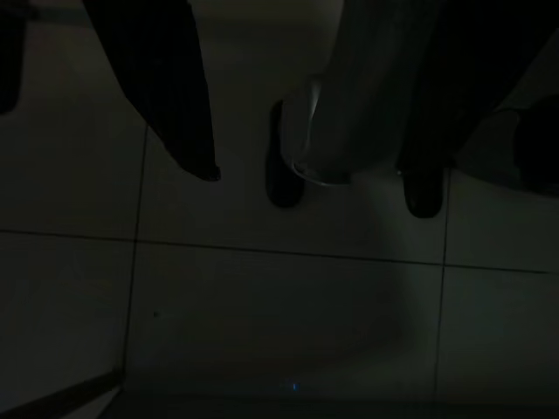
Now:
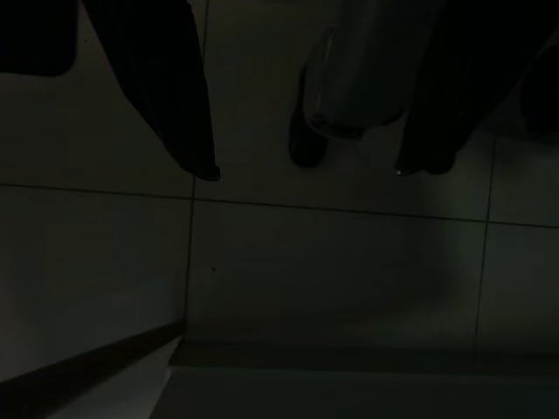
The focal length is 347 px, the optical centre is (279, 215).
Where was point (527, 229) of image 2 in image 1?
[485, 272]
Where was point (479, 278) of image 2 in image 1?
[438, 323]
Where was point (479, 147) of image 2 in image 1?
[433, 188]
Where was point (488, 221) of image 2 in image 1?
[445, 264]
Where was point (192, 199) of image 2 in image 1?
[135, 241]
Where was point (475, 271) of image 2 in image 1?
[433, 317]
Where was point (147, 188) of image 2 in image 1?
[88, 229]
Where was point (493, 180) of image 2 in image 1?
[448, 222]
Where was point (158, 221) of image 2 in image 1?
[99, 263]
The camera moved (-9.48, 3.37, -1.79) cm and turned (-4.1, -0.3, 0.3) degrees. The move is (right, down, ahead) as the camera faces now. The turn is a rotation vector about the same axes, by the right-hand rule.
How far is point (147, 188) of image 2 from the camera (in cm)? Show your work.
In image 1: (88, 229)
Lens distortion: small
Without the rotation = (88, 229) rotated by (4.1, 0.3, -0.3) degrees = (90, 205)
Disparity in x = 90 − 147 = -57 px
Pixels from centre = 90 − 279 = -189 px
Depth = (focal length × move right − pixels from centre × move ahead) ÷ disparity = (347 × (-9.48) − (-189) × (-1.79)) ÷ (-57) = (-3289.56 − 338.31) ÷ (-57) = -3627.87 ÷ (-57) = 63.6 cm
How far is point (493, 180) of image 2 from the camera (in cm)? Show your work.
In image 1: (448, 222)
Lens distortion: small
Without the rotation = (448, 222) rotated by (4.1, 0.3, -0.3) degrees = (450, 196)
Disparity in x = 450 − 493 = -43 px
Pixels from centre = 450 − 279 = 171 px
Depth = (focal length × move right − pixels from centre × move ahead) ÷ disparity = (347 × (-9.48) − 171 × (-1.79)) ÷ (-43) = (-3289.56 − (-306.09)) ÷ (-43) = -2983.47 ÷ (-43) = 69.4 cm
